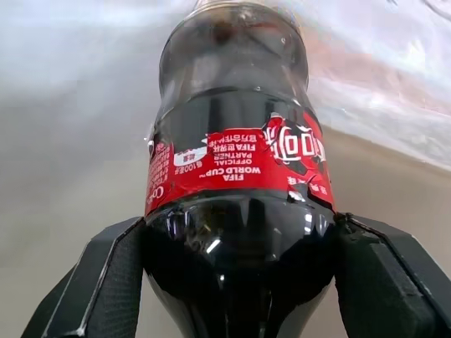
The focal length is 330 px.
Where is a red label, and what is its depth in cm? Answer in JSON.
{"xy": [279, 156], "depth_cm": 8.5}
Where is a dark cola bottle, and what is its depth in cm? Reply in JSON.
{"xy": [238, 250], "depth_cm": 7.6}
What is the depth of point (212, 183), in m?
0.082
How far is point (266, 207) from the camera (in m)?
0.078
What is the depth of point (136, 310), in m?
0.088
